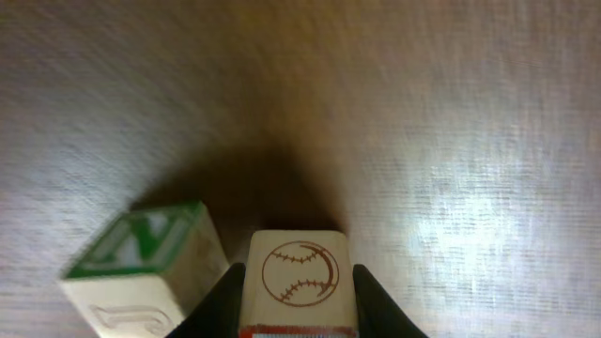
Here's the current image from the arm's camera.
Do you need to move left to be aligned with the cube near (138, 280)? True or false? true
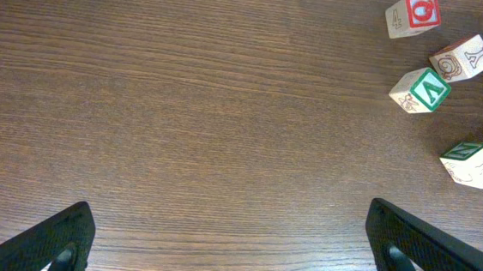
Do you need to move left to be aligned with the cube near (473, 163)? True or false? false
